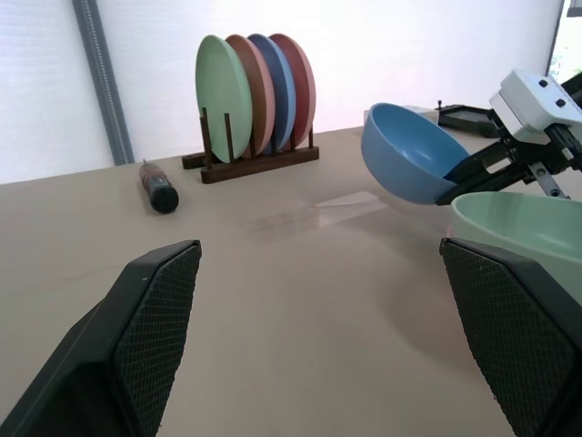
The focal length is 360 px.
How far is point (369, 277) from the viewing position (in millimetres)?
296

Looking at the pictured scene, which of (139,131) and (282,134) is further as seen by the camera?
(139,131)

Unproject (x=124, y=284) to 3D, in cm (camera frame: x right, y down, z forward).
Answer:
(-3.3, 1.2, 7.1)

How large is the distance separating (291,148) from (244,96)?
13.2cm

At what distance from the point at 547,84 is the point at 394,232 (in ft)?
0.575

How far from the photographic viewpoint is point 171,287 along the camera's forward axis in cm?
8.0

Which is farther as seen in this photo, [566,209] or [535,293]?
[566,209]

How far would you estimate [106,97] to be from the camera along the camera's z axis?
744mm

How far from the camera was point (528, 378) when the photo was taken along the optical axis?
0.066m

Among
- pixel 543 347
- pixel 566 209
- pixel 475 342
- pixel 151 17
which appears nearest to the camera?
pixel 543 347

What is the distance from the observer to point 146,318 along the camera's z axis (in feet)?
0.219

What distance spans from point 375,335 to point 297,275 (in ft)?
0.305

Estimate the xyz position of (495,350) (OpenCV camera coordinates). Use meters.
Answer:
(0.044, 0.027, 0.076)

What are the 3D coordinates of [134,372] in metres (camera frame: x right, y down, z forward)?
(-0.027, 0.026, 0.062)

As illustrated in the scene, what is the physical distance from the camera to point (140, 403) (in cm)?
6.4

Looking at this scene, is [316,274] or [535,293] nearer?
[535,293]

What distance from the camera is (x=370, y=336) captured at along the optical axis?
234 millimetres

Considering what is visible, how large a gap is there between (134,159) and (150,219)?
1.475 feet

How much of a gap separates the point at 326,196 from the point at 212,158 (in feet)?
0.729

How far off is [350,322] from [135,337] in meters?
0.203

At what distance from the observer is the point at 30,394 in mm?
53

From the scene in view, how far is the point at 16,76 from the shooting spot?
2.193 feet

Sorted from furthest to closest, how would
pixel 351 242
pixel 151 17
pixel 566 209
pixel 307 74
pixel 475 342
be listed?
pixel 151 17
pixel 307 74
pixel 351 242
pixel 566 209
pixel 475 342
